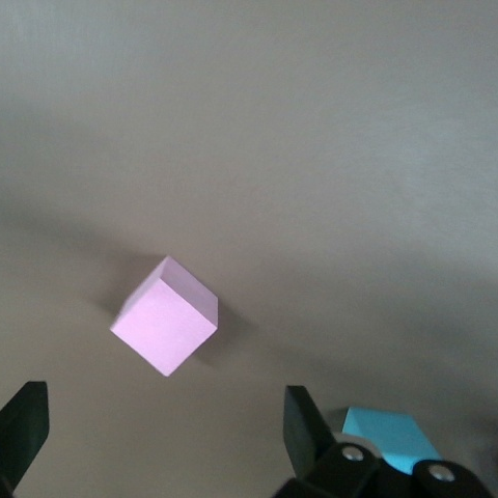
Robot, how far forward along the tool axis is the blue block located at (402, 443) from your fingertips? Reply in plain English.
The forward offset of the blue block located at (402, 443) from the gripper's fingertips along the approach axis is 16.1 cm.

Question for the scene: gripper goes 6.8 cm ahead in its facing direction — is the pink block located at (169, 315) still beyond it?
yes

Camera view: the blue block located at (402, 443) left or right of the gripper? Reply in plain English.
To bring the tool in line with the blue block located at (402, 443), nudge it right.

